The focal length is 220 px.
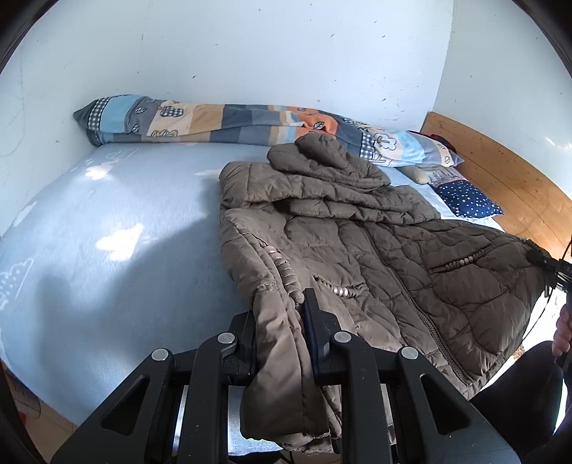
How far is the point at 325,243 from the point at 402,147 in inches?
31.37

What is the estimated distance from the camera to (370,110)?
119.6 centimetres

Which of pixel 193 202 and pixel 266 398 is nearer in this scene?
pixel 266 398

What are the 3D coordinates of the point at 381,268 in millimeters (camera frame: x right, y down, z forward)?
(145, 45, 310)

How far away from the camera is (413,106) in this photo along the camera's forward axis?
1.179 m

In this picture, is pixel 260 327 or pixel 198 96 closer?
pixel 260 327

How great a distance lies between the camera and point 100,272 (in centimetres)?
24.9

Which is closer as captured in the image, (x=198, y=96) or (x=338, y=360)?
(x=338, y=360)

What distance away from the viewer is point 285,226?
0.351 meters

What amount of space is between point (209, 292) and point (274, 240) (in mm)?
114

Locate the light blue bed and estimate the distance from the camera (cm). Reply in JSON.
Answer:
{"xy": [107, 232], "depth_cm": 31.2}

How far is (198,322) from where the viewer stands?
23.6 centimetres

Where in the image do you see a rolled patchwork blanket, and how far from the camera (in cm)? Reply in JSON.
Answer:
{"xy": [215, 121], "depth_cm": 72.0}

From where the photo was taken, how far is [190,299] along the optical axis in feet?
0.844

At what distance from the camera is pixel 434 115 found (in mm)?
1154

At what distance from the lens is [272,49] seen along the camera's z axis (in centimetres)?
89.1

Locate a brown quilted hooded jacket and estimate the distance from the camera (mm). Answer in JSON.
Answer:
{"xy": [358, 243], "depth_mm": 347}

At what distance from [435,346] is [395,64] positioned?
1.587 m

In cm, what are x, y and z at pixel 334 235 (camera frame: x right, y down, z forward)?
(7.9, -0.5, 35.4)

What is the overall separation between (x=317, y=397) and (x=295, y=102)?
1368 millimetres
